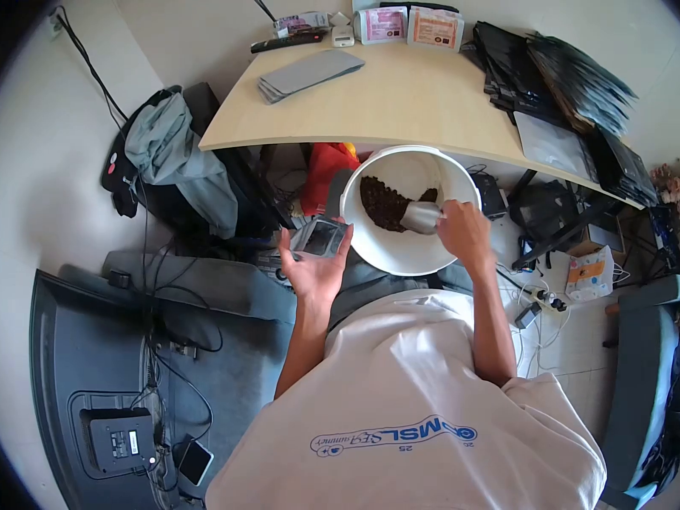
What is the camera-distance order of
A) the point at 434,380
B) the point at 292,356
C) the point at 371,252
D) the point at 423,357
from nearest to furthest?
the point at 434,380 → the point at 423,357 → the point at 292,356 → the point at 371,252

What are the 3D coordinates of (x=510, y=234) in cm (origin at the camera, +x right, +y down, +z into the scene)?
(78.9, -10.2, 103.3)

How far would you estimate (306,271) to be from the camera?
39.3 cm

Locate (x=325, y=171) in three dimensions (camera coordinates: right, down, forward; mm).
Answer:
(-62, -333, 1008)

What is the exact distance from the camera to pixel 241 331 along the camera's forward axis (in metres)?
0.62

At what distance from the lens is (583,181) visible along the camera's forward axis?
31.5cm

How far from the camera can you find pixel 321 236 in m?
0.49

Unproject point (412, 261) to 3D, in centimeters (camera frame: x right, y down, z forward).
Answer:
(14.5, 1.2, 50.8)

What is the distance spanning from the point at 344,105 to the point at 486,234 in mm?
313

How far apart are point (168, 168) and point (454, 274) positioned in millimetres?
693

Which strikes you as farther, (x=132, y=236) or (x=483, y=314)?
(x=132, y=236)

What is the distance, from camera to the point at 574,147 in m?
0.33

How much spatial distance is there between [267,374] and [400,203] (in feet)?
1.78

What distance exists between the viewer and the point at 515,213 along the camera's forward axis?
3.345ft

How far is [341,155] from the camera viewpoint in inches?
37.88

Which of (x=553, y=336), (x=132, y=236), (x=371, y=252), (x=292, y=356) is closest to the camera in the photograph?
(x=292, y=356)

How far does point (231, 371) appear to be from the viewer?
576mm

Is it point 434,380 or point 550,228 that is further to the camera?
point 550,228

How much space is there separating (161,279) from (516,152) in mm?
801

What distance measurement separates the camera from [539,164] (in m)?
0.33

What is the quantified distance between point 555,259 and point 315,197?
3.962 ft

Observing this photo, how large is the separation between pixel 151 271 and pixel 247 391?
39.5 centimetres
